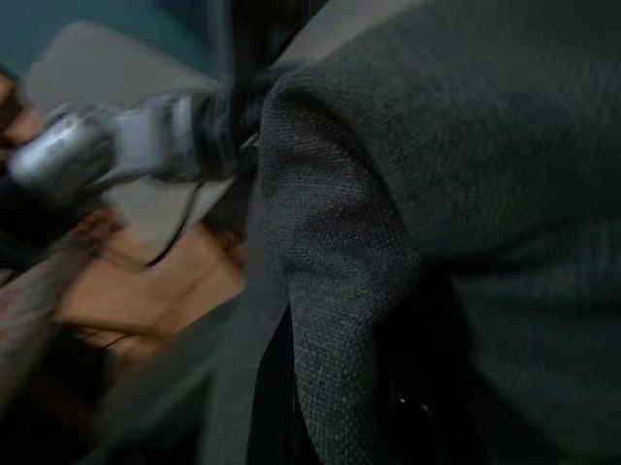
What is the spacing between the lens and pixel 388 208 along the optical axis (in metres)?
0.069

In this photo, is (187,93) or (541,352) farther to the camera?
(187,93)

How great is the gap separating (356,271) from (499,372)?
0.117ft

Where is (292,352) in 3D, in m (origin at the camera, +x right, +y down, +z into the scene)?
(-0.003, 0.021, 0.067)

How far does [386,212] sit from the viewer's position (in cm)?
6.9

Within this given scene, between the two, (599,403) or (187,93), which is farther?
(187,93)

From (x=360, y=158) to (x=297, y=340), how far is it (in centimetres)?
3.3

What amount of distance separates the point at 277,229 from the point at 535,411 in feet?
0.198

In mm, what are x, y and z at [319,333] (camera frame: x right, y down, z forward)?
(1, 18, 64)

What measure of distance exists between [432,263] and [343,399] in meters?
0.028

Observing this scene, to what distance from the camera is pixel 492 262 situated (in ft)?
0.218

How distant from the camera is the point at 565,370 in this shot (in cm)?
7.0

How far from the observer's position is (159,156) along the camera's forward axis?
0.852ft

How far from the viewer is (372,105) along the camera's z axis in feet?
0.207

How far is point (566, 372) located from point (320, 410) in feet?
0.147

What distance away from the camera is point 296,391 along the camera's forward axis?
0.207 feet

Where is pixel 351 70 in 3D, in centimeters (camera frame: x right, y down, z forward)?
(0.7, -2.6, 6.7)

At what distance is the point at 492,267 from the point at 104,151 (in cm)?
26.5

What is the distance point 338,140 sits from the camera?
7.0 cm

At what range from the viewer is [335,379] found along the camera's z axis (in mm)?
61

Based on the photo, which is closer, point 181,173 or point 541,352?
point 541,352
